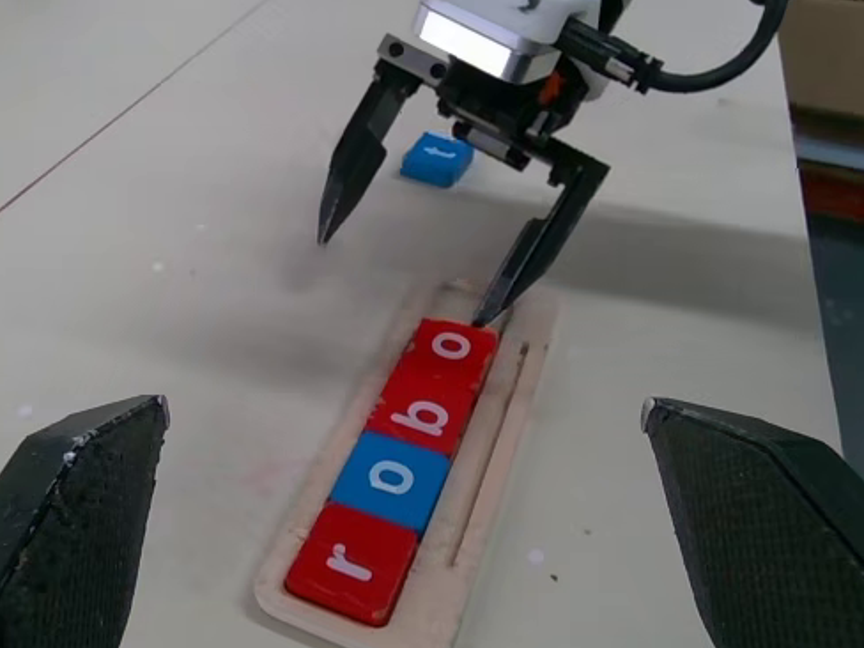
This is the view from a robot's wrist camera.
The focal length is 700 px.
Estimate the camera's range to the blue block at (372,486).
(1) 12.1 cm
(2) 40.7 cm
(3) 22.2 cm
(3)
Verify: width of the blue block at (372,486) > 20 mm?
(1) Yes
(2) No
(1)
